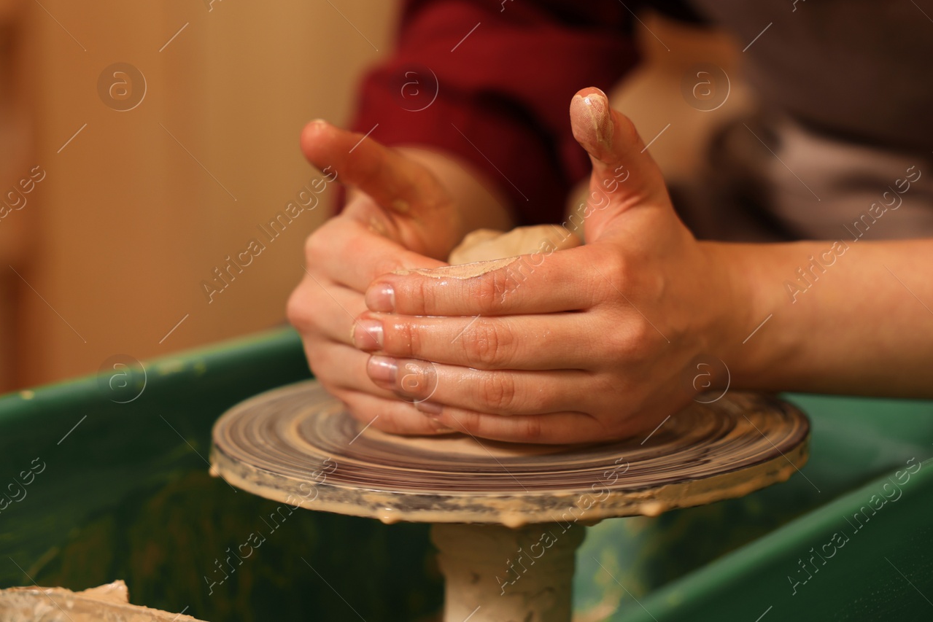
measured depth of the spinning wheel disc:
640 mm
the spinning wheel disc length:
290 mm
